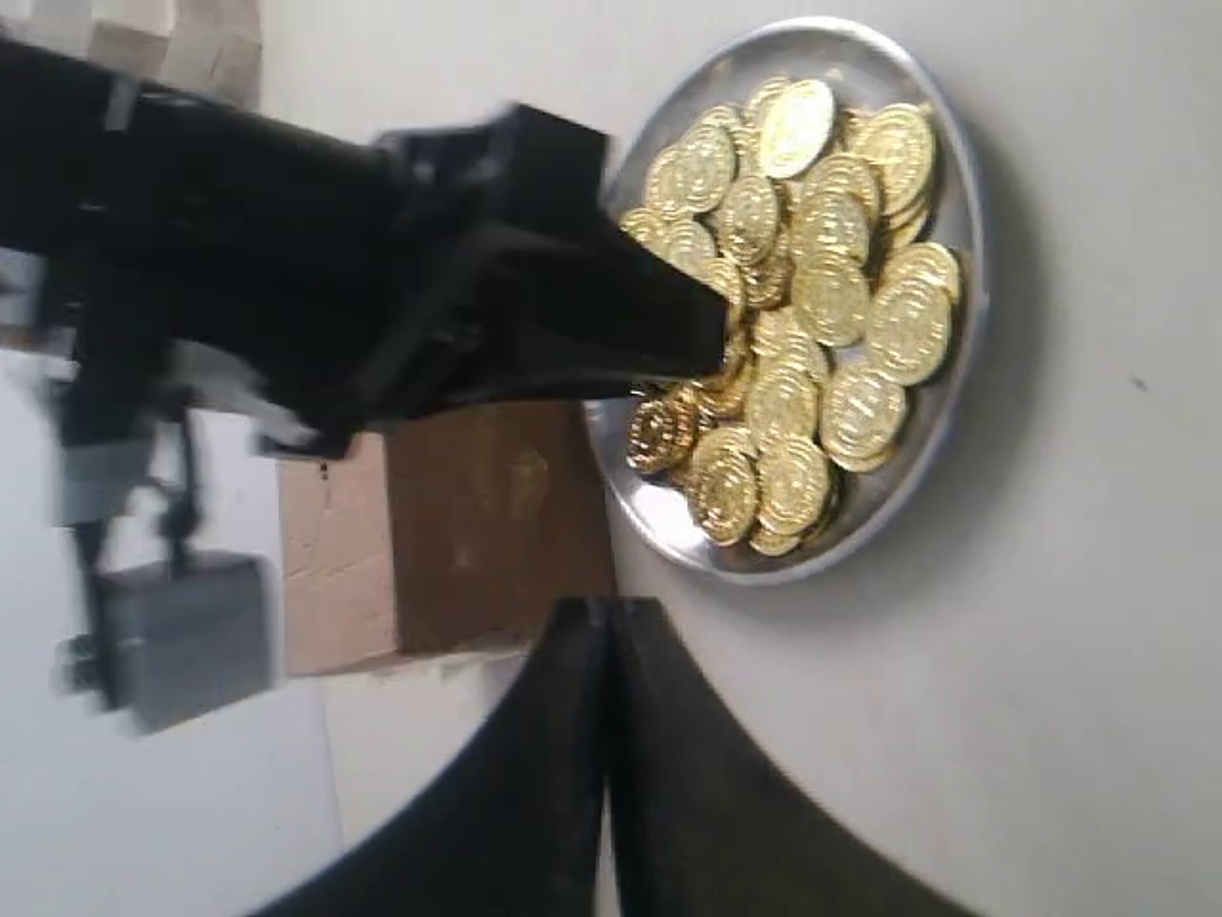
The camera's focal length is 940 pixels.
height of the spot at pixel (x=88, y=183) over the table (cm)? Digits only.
23.0

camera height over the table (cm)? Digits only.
25.7

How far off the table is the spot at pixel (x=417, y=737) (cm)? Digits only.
0.0

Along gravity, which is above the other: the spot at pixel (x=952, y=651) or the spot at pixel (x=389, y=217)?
spot at pixel (x=389, y=217)

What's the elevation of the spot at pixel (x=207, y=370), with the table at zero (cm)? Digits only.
20.2

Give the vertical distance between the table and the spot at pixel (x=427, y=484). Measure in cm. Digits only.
8.8

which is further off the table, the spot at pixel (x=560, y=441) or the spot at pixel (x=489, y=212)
spot at pixel (x=489, y=212)

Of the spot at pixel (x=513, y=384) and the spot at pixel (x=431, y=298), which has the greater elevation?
spot at pixel (x=431, y=298)

